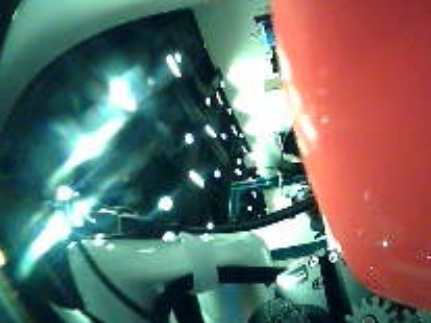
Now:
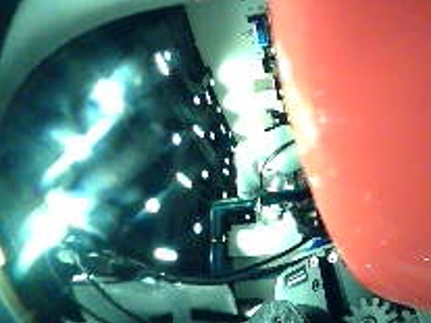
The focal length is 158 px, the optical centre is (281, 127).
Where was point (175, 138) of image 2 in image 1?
[187, 138]
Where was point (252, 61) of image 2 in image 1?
[262, 61]
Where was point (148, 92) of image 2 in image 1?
[160, 93]
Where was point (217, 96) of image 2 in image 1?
[227, 98]
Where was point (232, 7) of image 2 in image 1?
[241, 7]
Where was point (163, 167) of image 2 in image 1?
[175, 167]
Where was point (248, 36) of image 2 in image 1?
[258, 36]
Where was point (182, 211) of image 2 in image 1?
[193, 211]
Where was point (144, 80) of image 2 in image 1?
[155, 80]
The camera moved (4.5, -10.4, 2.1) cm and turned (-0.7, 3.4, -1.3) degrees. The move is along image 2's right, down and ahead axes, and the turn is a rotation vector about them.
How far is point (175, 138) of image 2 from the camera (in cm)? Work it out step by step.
In image 1: (187, 138)
Lens distortion: too large to triangulate
Depth by eye ≈ 329.1 cm
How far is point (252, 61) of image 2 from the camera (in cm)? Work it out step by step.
In image 1: (262, 61)
Lens distortion: small
Without the rotation = (262, 61) rotated by (0.7, -3.4, 1.3) degrees = (254, 58)
Parallax in y = 58 - 61 = -3 px, too small to triangulate
Depth by eye ≈ 484.3 cm
